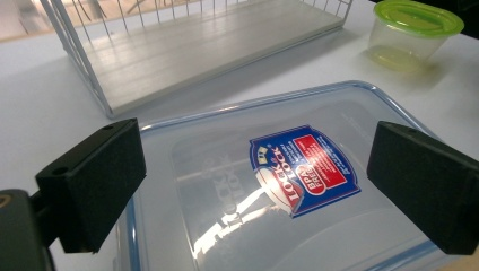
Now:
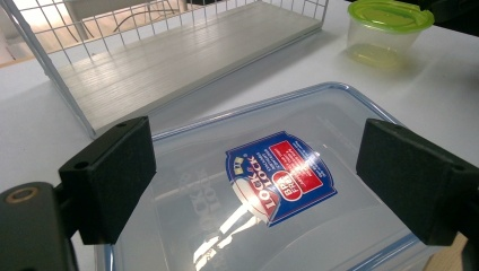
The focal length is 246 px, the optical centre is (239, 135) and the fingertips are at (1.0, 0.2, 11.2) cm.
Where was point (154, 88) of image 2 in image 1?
[172, 72]
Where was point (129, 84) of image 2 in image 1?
[147, 65]
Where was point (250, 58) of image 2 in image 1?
[269, 50]
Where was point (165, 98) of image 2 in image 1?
[184, 83]
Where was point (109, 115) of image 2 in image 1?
[126, 95]
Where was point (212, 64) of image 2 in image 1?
[232, 54]
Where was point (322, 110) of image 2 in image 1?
[347, 107]
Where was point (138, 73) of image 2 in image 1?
[156, 56]
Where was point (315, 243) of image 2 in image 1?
[337, 239]
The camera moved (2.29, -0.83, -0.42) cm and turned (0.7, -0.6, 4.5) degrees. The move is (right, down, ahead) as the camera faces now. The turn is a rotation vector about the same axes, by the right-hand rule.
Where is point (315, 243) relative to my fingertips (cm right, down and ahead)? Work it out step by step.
Match in image 1: (337, 239)
Lens distortion: small
With the camera's turn undone = (337, 239) rotated by (-0.7, 0.6, -4.5) degrees = (349, 235)
Shift in x = 349 - 315 = 34 px
Pixels from centre = 349 - 239 = 110 px
Depth = (focal length * move right - pixels from centre * move ahead) / shift = (246 * 2.29 - 110 * (-0.42)) / 34 = (563.34 - (-46.2)) / 34 = 609.54 / 34 = 17.9 cm
Right of the camera = (x - centre x) * depth / focal length = (315 - 239) * 17.9 / 246 = 5.5 cm
Down from the camera = (y - centre y) * depth / focal length = (243 - 135) * 17.9 / 246 = 7.9 cm
From the fingertips = (right, down, depth) - fingertips = (5.5, 7.9, 17.9) - (1.0, 0.2, 11.2) = (4.5, 7.7, 6.7) cm
Between the fingers? no
